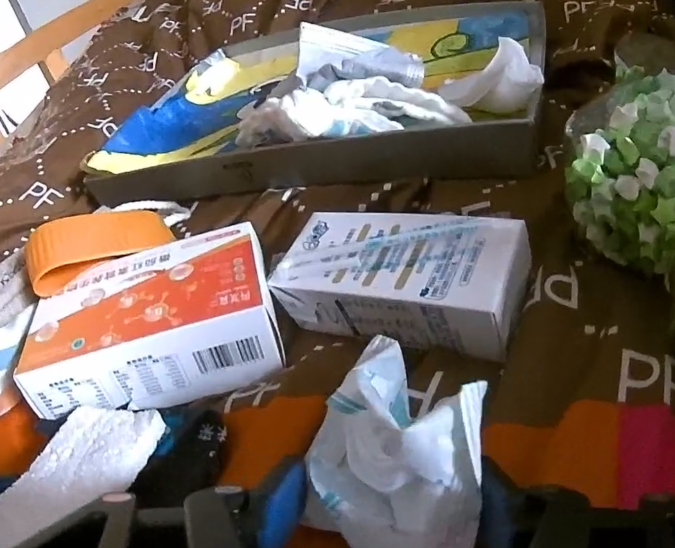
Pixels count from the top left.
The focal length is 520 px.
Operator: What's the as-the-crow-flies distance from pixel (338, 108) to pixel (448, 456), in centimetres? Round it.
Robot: About 20 cm apart.
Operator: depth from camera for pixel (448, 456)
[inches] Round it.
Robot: Roughly 5 in from the viewpoint.
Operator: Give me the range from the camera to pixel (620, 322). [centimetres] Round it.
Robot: Estimated at 18 cm.
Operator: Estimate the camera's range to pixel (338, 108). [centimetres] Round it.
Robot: Close to 27 cm.
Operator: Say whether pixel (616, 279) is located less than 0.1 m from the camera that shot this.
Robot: No
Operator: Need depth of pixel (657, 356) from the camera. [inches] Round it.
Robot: The camera is 6 in from pixel (657, 356).
